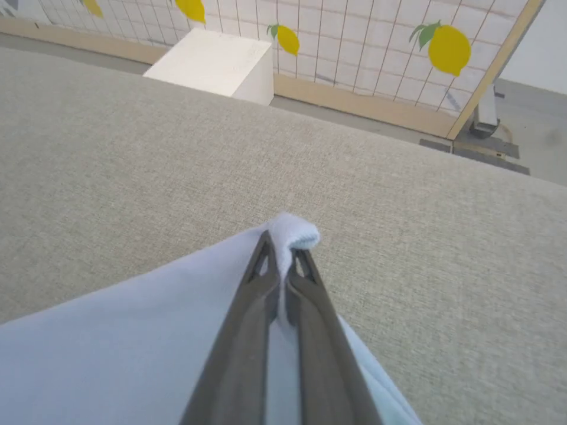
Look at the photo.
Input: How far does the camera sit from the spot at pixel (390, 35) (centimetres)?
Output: It's about 58.6 centimetres away.
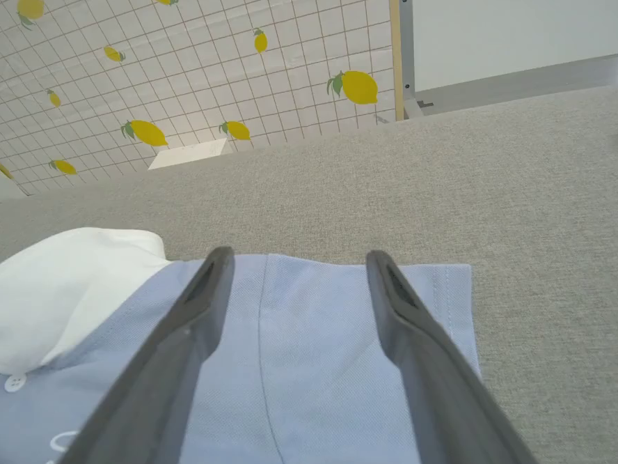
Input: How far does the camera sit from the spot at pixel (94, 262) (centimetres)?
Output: It's about 20.8 centimetres away.
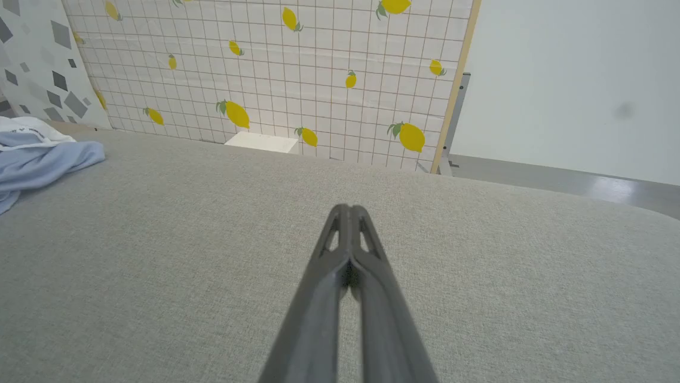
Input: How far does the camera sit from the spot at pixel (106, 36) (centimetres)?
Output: It's about 93.4 centimetres away.
